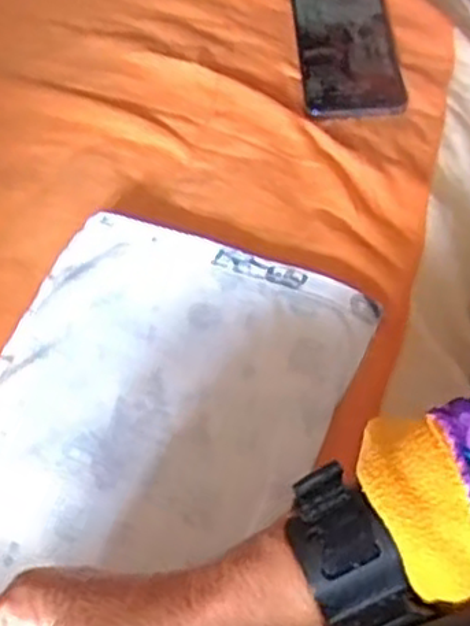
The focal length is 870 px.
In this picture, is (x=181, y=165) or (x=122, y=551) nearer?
(x=122, y=551)

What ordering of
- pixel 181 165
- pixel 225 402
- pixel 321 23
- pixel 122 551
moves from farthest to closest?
pixel 321 23 > pixel 181 165 > pixel 225 402 > pixel 122 551

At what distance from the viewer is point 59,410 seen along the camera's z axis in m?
0.491

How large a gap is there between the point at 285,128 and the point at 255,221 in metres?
0.092

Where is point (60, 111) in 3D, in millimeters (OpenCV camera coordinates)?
(-128, -150, 666)

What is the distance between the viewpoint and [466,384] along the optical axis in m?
0.489

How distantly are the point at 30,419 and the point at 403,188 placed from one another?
277mm

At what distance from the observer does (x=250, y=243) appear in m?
0.569

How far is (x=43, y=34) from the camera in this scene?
2.419 feet

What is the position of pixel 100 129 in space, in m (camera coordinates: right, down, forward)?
(-0.096, -0.134, 0.648)

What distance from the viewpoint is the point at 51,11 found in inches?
30.10

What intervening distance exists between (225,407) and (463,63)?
13.73 inches

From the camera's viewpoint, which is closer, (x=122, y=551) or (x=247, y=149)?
(x=122, y=551)

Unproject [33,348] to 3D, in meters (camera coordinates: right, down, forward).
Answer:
(-0.114, 0.020, 0.515)

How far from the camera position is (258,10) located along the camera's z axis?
28.94 inches

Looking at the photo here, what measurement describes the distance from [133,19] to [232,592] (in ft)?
1.814

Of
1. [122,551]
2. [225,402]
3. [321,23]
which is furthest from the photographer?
[321,23]

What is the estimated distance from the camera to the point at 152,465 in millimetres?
471

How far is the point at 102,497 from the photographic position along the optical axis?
1.511ft

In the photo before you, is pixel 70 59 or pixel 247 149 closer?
pixel 247 149

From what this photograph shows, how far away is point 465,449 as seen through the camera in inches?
12.65

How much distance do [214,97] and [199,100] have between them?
0.012 meters

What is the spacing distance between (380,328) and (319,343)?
0.128ft
